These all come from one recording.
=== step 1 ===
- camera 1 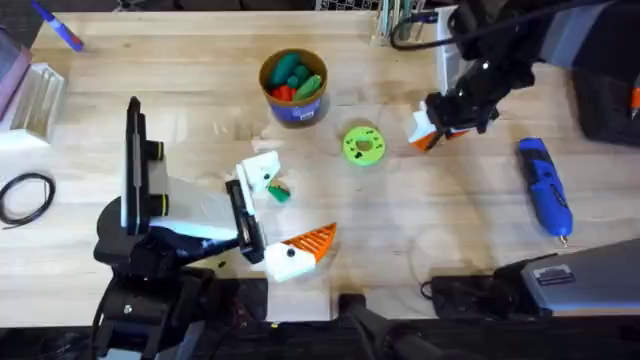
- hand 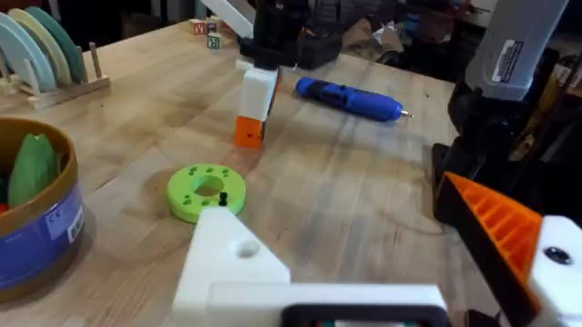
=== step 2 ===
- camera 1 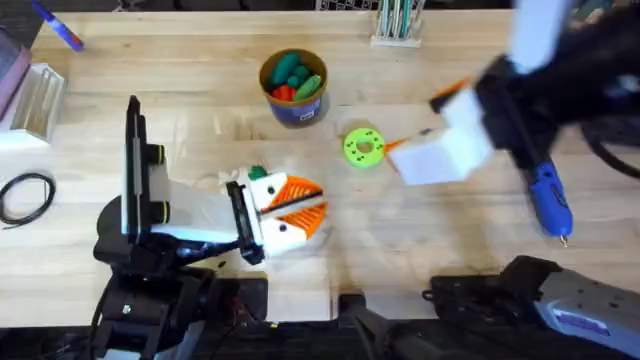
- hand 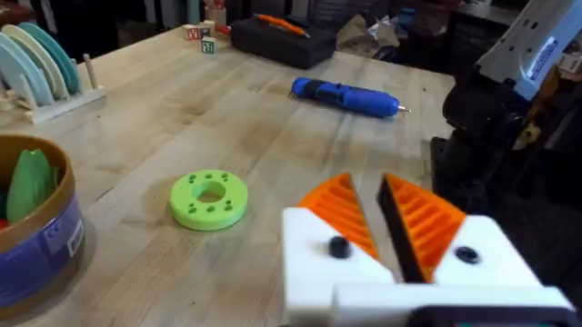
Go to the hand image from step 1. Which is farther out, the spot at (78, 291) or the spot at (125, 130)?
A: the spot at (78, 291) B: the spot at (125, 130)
B
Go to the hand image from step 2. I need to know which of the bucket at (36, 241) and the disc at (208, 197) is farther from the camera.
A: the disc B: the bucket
A
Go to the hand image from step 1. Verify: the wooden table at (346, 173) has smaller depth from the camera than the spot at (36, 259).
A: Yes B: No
B
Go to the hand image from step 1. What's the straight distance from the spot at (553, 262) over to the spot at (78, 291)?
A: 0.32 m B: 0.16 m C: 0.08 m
A
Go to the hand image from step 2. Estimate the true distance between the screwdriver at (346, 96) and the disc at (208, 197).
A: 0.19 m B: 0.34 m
B
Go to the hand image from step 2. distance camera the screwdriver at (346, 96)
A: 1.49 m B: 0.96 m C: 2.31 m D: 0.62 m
D
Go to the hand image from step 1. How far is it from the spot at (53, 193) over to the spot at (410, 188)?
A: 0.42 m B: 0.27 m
A
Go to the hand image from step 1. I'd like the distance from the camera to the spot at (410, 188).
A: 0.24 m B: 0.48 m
B
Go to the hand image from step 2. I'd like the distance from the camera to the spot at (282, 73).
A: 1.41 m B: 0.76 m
B
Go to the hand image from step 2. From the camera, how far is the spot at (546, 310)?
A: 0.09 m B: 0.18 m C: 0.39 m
A
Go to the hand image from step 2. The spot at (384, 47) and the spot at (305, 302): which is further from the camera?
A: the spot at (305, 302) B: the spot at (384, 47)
B
